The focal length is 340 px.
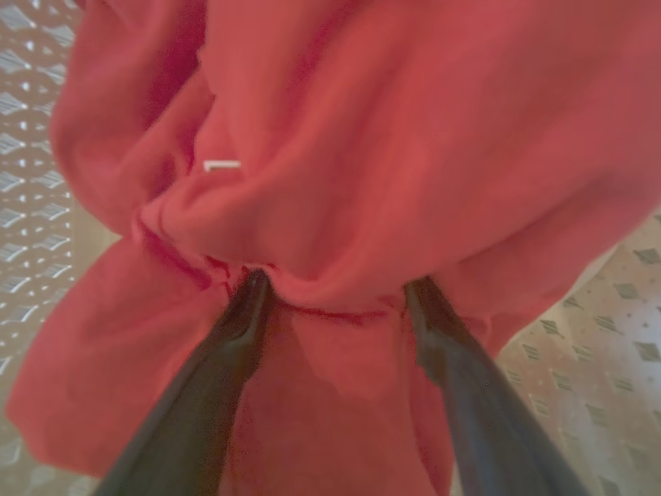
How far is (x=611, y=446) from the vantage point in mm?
204

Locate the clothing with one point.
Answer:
[392, 137]

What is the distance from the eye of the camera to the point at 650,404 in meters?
0.19

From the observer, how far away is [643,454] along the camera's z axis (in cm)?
20.1

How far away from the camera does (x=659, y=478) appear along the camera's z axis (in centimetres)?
20.2
